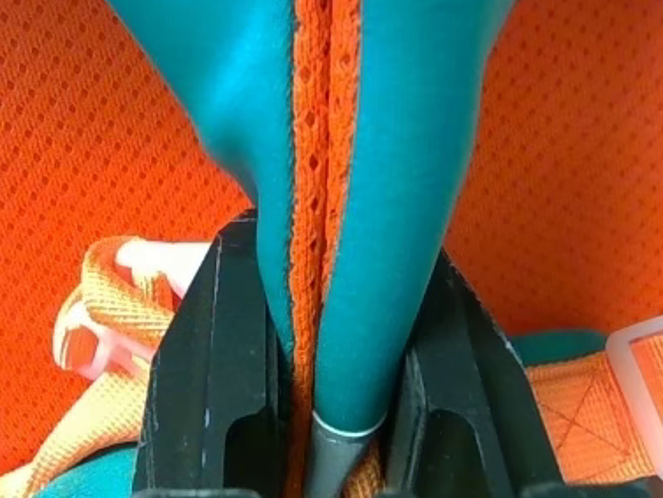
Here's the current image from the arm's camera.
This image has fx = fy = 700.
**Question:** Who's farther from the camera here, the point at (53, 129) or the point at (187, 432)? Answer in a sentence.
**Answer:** The farther one is the point at (53, 129).

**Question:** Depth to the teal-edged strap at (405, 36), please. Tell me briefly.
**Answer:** Depth: 6.6 centimeters.

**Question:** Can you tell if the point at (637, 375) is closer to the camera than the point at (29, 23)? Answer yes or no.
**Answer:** no

